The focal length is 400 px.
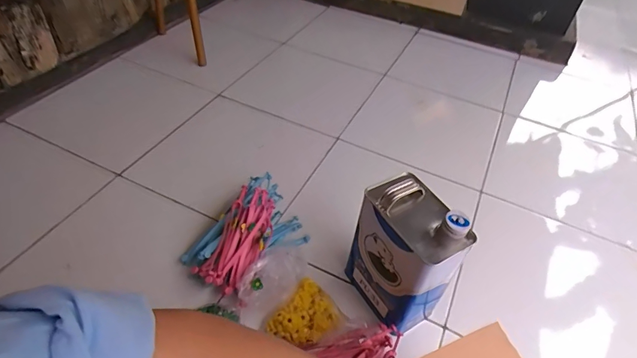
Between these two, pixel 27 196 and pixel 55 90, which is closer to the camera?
pixel 27 196

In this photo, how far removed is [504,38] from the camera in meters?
1.488

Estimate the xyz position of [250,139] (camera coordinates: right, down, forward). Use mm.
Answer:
(-173, -101, 1015)

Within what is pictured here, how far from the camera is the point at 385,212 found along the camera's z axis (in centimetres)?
62.5

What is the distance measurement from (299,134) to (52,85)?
662mm

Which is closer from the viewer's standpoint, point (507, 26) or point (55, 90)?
point (55, 90)

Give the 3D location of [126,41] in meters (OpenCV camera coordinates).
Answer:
(-0.587, -0.419, 1.217)

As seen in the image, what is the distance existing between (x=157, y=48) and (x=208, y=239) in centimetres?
76.9

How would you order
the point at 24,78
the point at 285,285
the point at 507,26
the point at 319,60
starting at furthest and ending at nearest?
the point at 507,26 → the point at 319,60 → the point at 24,78 → the point at 285,285

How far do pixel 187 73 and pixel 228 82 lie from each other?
0.416 feet

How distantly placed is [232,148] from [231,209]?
26.6 cm

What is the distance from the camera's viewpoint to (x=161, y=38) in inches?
50.66

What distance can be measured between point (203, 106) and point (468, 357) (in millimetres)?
920

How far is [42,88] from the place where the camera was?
3.422ft

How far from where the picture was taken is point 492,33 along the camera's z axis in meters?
1.477

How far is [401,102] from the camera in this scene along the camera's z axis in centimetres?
120.9

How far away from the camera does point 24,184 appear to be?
2.970 feet

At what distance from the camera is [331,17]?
1538 millimetres

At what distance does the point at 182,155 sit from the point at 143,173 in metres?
0.101

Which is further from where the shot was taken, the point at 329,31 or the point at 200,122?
the point at 329,31

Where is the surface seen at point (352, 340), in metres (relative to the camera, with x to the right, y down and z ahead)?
(0.059, 0.278, 0.684)

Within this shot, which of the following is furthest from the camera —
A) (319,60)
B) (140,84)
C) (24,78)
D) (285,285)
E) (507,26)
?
(507,26)

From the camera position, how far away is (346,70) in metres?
1.266
